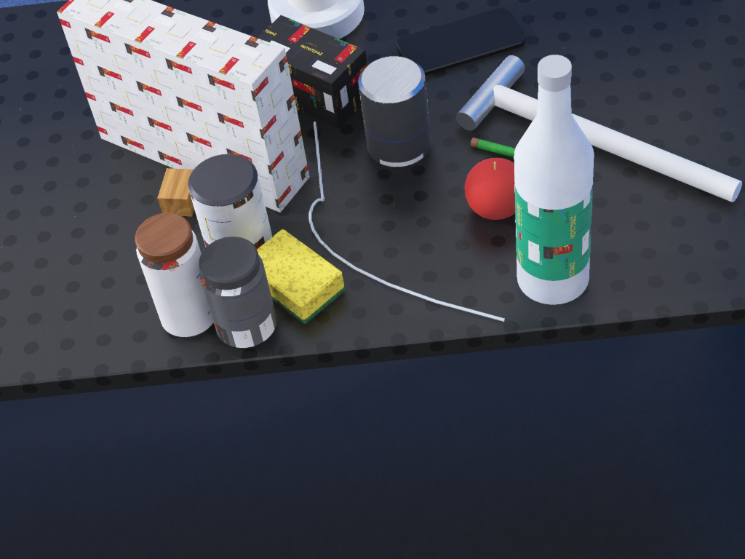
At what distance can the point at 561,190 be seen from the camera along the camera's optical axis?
4.365 feet

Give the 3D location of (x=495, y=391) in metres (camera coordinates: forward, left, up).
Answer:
(2.208, -0.194, -0.175)

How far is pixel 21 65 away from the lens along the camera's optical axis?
1.784 m

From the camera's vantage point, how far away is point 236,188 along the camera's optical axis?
1465 millimetres

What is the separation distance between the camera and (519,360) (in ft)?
7.350

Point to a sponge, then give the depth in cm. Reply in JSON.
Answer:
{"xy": [299, 276], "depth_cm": 148.2}

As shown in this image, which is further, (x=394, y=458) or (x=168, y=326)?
(x=394, y=458)

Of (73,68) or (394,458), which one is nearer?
(73,68)

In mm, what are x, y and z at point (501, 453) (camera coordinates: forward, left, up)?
(2136, -196, -265)

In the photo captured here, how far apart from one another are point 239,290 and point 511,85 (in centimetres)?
46.4

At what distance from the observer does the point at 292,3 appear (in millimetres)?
1745

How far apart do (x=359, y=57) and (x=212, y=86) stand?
0.224 metres

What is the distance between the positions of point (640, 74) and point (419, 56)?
0.873ft

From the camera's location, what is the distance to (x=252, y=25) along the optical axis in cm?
178.9

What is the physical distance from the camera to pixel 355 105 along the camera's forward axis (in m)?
1.668

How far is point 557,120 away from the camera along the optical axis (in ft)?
4.230

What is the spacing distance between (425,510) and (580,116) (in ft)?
2.357

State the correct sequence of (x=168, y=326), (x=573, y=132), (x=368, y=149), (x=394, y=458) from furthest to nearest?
1. (x=394, y=458)
2. (x=368, y=149)
3. (x=168, y=326)
4. (x=573, y=132)
